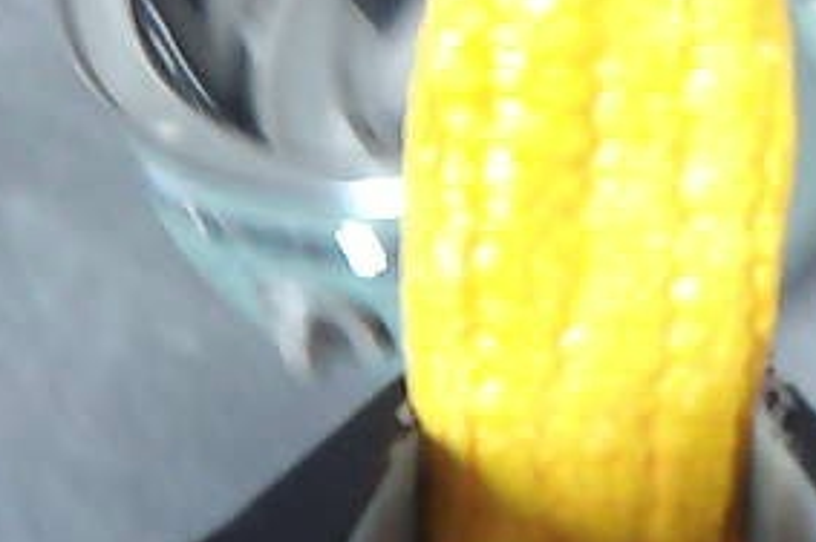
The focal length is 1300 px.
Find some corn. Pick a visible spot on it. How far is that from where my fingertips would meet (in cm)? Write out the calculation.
Where the fingertips would meet: at (613, 469), depth ≈ 12.3 cm
Corn: at (601, 76), depth ≈ 10.9 cm
Ahead = object depth − fingertip depth = 10.9 − 12.3 = -1.4 cm
Right of the fingertips ≈ -0.1 cm
Down from the fingertips ≈ -3.6 cm
Distance = √(ahead² + right² + down²) = √((-1.4)² + (-0.1)² + (-3.6)²) = 3.9 cm
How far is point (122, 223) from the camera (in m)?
0.49
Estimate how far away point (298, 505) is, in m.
0.10
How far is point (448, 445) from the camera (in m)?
0.12
